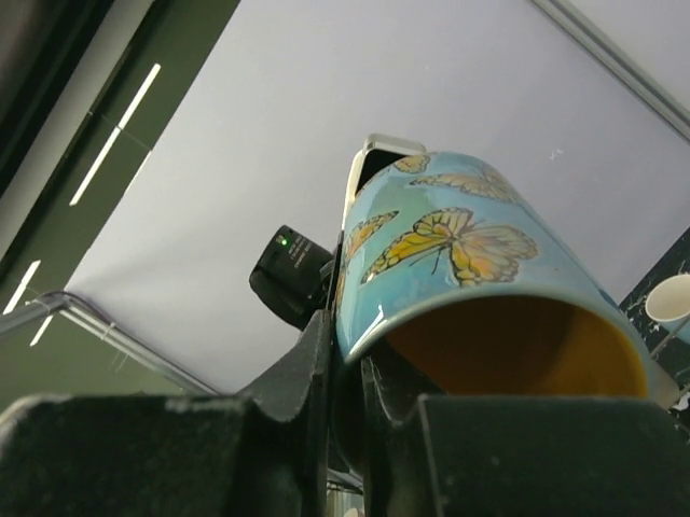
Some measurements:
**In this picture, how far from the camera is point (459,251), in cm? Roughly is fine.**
It's 11 centimetres away.

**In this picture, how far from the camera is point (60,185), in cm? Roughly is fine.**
It's 238 centimetres away.

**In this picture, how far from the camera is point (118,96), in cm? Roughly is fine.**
It's 224 centimetres away.

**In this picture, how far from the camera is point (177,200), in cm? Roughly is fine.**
It's 85 centimetres away.

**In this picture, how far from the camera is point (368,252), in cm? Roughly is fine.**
It's 13 centimetres away.

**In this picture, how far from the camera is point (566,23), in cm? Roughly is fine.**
It's 75 centimetres away.

